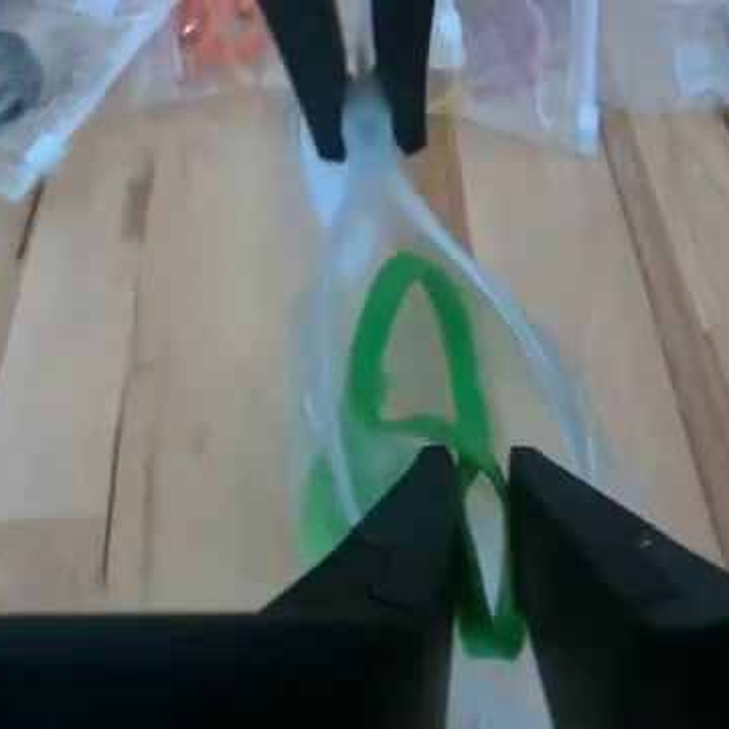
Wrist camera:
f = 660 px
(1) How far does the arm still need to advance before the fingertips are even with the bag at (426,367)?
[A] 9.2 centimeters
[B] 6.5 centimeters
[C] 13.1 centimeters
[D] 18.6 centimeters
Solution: [C]
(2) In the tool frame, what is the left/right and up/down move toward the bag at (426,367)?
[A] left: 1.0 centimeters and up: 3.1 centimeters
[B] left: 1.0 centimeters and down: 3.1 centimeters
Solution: [B]
